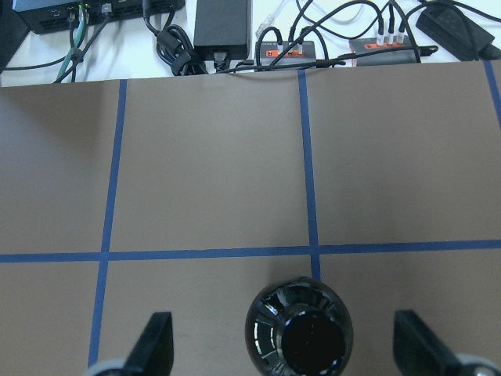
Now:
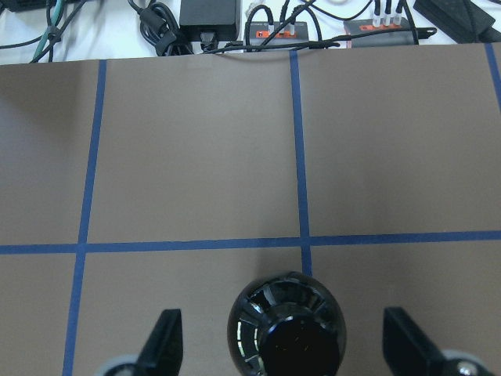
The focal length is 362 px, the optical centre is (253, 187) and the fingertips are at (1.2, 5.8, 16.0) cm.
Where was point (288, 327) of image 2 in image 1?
[302, 321]
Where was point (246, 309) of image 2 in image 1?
[261, 311]
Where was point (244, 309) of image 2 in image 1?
[260, 311]
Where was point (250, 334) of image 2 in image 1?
[267, 333]
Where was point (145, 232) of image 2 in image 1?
[164, 241]
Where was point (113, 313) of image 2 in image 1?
[133, 318]
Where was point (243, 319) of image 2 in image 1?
[259, 320]
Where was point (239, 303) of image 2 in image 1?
[255, 306]
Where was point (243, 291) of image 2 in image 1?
[258, 295]
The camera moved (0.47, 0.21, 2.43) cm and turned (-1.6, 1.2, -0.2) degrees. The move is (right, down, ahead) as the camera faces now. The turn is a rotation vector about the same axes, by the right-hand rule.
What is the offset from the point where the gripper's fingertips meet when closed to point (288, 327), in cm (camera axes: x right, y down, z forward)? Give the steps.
Match in image 1: (302, 321)
Lens distortion: small
Corrected for the turn = (302, 321) rotated by (1.6, -1.2, 0.2) degrees = (293, 309)
Shift in y = 309 - 327 = -18 px
Pixels from centre = 309 - 187 = 122 px
Depth = (focal length * move down - pixels from centre * move ahead) / shift = (362 * 0.21 - 122 * 2.43) / (-18) = (76.02 - 296.46) / (-18) = -220.44 / (-18) = 12.2 cm
Right of the camera = (x - centre x) * depth / focal length = (288 - 253) * 12.2 / 362 = 1.2 cm
Down from the camera = (y - centre y) * depth / focal length = (327 - 187) * 12.2 / 362 = 4.7 cm
Offset = (right, down, depth) - fingertips = (1.2, 4.7, 12.2) - (1.2, 5.8, 16.0) = (0.0, -1.1, -3.8) cm
Between the fingers? maybe
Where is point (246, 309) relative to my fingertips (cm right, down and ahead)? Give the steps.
Match in image 1: (261, 311)
Lens distortion: small
Corrected for the turn = (261, 311) rotated by (1.6, -1.2, 0.2) degrees = (253, 300)
Shift in y = 300 - 309 = -9 px, too small to triangulate
Estimated depth: about 20.8 cm
Right of the camera = (x - centre x) * depth / focal length = (246 - 253) * 20.8 / 362 = -0.4 cm
Down from the camera = (y - centre y) * depth / focal length = (309 - 187) * 20.8 / 362 = 7.0 cm
Offset = (right, down, depth) - fingertips = (-0.4, 7.0, 20.8) - (1.2, 5.8, 16.0) = (-1.6, 1.2, 4.8) cm
Between the fingers? no
